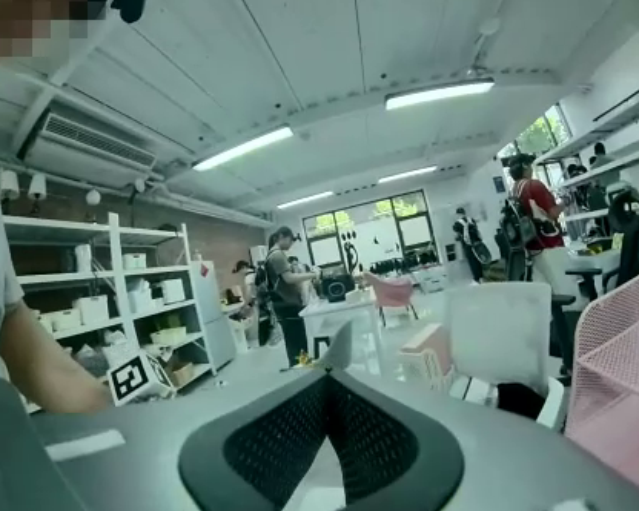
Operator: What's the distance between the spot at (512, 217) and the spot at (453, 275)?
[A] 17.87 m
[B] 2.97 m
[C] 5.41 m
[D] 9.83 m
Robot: B
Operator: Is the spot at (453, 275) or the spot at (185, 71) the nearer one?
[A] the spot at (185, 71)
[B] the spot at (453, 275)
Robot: A
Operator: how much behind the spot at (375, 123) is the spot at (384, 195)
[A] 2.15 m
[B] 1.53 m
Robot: B
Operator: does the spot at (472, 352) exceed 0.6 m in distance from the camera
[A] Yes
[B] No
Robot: A
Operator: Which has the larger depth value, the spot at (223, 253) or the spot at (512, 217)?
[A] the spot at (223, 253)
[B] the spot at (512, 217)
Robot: A
